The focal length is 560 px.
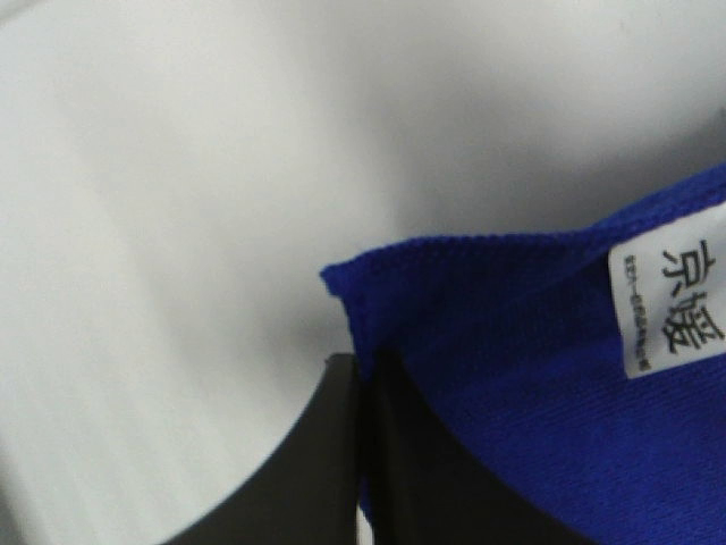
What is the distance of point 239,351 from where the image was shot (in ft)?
0.596

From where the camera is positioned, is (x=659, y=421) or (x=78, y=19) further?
(x=78, y=19)

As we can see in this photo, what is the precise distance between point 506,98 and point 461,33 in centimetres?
2.5

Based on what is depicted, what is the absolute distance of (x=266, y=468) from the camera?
76 mm

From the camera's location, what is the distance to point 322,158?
0.179 m

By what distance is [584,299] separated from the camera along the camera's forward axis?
14.2 centimetres

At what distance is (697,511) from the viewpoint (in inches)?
5.77

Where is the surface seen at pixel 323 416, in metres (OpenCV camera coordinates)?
(-0.006, 0.027, 0.090)

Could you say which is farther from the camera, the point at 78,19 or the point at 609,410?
the point at 78,19

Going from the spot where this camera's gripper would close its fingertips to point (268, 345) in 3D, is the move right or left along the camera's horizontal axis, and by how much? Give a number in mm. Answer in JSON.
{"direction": "left", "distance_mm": 30}

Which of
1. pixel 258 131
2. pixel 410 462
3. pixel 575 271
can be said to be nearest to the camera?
pixel 410 462

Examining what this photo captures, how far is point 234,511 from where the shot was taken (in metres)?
0.065

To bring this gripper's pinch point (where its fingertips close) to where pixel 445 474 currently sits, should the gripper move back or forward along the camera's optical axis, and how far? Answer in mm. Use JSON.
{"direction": "back", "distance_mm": 47}

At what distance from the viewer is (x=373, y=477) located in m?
0.102

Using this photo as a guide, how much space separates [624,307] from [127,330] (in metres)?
0.150

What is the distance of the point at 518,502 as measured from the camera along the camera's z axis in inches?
2.67

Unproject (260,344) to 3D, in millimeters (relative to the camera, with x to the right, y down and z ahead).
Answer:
(-32, 31, 181)

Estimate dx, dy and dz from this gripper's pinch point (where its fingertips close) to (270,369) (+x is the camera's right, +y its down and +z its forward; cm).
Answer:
(-2.9, 0.8, 6.0)

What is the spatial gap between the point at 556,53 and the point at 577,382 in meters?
0.098

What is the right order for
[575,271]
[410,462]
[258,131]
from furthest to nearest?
[258,131] > [575,271] > [410,462]

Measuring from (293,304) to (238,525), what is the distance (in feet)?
0.391

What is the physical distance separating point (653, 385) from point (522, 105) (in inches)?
3.46

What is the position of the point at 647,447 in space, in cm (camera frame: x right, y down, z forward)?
(7.3, 5.1, 14.5)

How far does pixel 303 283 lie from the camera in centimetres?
18.0

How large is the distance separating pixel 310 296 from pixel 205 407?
5.0cm

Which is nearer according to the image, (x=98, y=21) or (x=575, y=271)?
(x=575, y=271)

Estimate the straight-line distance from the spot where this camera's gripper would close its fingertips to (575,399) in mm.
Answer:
61
